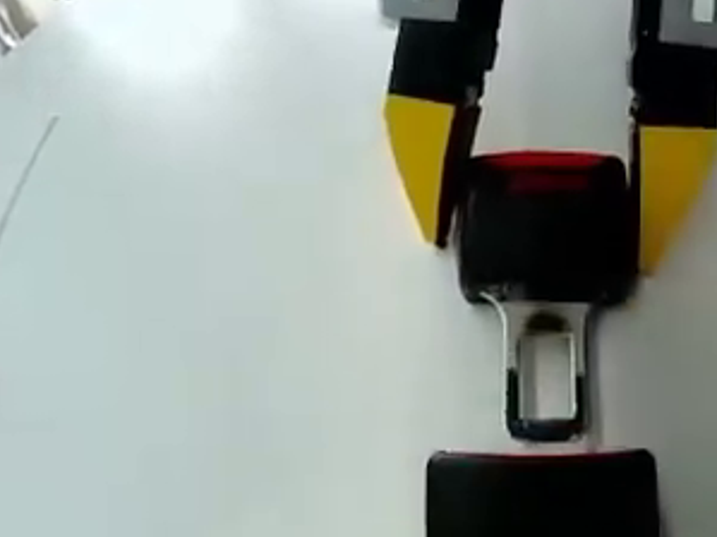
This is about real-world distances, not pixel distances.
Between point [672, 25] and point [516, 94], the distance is 9.1 centimeters.
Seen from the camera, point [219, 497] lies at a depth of 14.8 centimeters.
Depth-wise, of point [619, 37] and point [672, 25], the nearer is point [672, 25].
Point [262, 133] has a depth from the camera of 22.6 centimeters.
